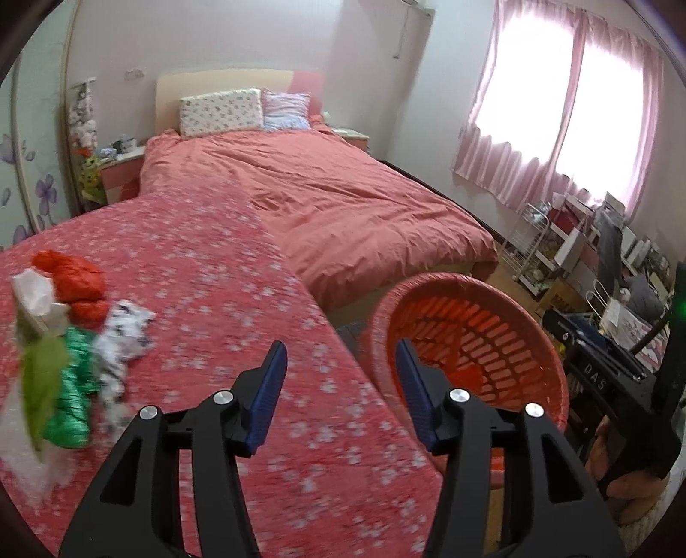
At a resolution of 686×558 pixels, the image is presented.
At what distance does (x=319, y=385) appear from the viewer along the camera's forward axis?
18.8 cm

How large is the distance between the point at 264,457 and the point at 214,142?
6.177 ft

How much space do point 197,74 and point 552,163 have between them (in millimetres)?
2899

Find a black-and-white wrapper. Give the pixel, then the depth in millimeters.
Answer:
(122,339), 158 millimeters

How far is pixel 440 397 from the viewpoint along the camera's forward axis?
3.05 inches

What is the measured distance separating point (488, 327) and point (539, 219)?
66.44 inches

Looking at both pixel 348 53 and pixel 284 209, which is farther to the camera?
pixel 348 53

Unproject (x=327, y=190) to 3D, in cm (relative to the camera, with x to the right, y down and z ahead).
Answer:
(-6.2, -39.0, 111.1)

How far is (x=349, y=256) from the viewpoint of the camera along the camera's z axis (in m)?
0.73

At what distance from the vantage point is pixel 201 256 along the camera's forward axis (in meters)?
0.27

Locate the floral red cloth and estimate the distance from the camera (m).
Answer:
(223, 275), 0.259 m

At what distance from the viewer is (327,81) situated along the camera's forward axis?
6.729ft

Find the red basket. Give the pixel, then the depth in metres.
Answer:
[467, 292], 0.351 metres

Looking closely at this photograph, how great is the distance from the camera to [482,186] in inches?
83.59

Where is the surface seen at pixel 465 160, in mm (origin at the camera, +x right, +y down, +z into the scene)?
(1202, -1163, 2181)

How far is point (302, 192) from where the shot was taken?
1028 millimetres

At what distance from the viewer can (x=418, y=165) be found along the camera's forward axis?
272.7cm

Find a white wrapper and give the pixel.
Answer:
(32, 292)

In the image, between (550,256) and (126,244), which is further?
(550,256)

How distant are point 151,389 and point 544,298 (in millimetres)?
2018

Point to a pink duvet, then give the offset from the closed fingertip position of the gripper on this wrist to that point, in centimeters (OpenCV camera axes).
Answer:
(343, 202), offset (0.7, -34.3, 89.0)

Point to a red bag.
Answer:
[73, 275]
